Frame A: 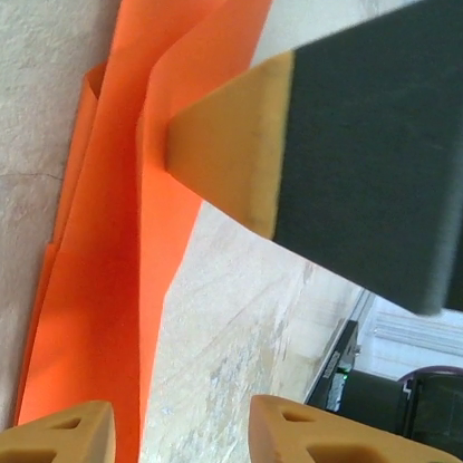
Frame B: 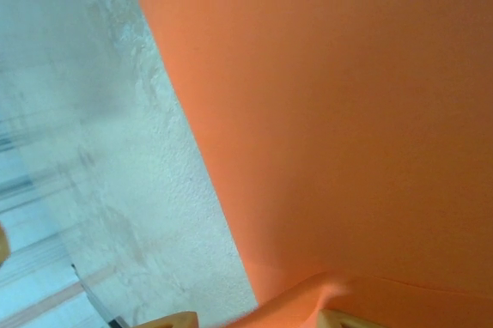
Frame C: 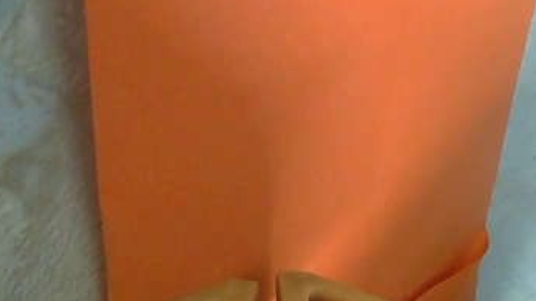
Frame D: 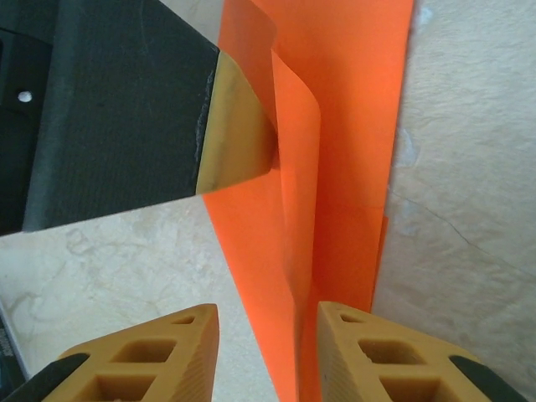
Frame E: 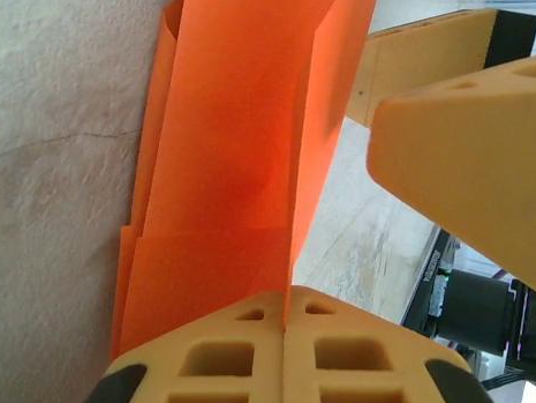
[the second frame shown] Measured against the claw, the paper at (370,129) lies right.
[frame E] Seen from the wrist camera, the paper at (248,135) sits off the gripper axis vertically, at 0.9 in up.
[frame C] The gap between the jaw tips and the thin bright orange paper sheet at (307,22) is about 1.8 in.
